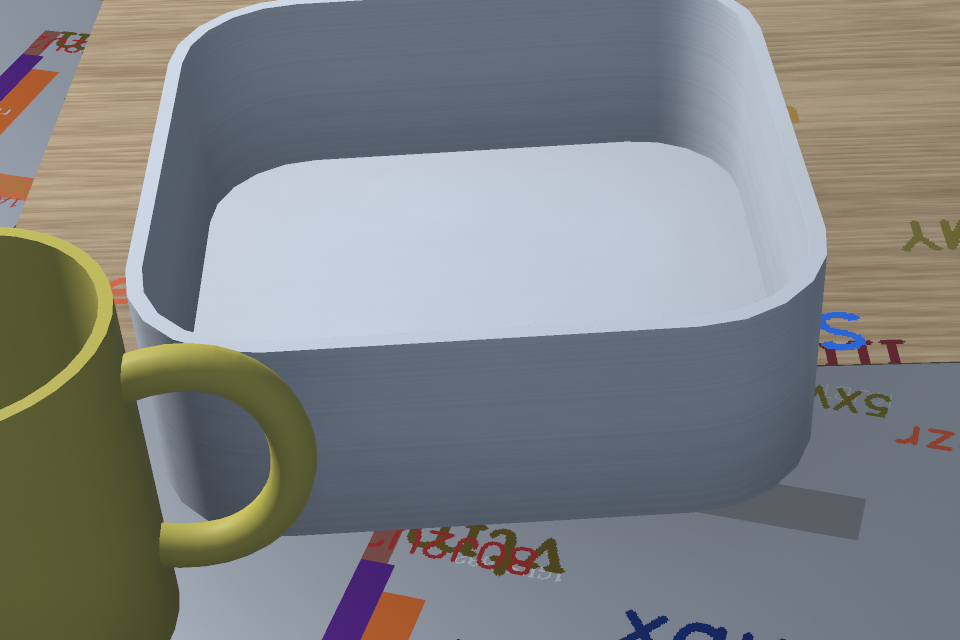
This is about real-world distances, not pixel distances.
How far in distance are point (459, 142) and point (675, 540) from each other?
0.175 metres

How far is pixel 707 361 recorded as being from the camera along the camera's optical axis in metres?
0.393

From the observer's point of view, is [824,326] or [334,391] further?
[824,326]

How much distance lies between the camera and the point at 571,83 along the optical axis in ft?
1.746

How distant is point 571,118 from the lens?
1.771ft

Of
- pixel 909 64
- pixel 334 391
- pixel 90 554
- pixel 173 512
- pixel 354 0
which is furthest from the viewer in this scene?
pixel 909 64

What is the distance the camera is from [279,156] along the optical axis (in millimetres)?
542

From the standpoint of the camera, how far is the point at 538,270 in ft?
1.626

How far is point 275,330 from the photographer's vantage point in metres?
0.480

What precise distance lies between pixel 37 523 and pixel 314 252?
17.7 centimetres

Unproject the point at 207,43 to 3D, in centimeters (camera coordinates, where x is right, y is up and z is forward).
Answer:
(-7.8, 7.9, 50.4)

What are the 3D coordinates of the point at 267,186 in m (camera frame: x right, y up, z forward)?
(-0.065, 0.041, 0.536)

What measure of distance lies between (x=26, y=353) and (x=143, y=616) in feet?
0.214

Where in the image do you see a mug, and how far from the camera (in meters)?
(96, 460), 0.352 meters

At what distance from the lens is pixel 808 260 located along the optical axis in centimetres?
40.3

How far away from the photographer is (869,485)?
0.427m

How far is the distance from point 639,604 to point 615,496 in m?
0.029

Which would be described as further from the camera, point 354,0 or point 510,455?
point 354,0
